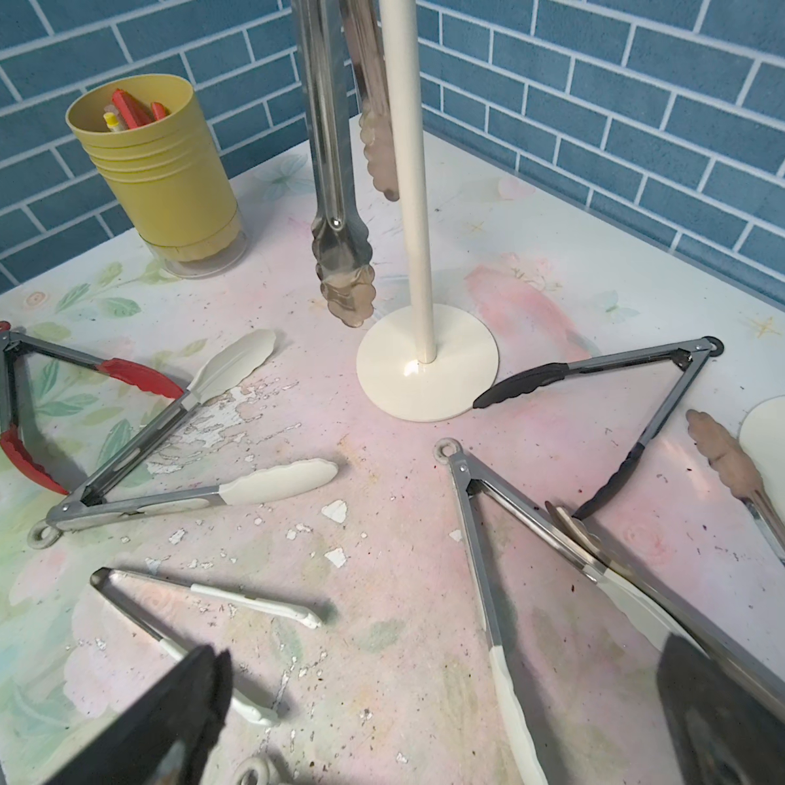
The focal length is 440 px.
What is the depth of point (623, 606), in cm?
31.8
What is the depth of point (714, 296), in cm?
48.3
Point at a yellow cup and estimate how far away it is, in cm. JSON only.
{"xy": [157, 161], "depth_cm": 41.8}
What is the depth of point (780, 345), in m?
0.444
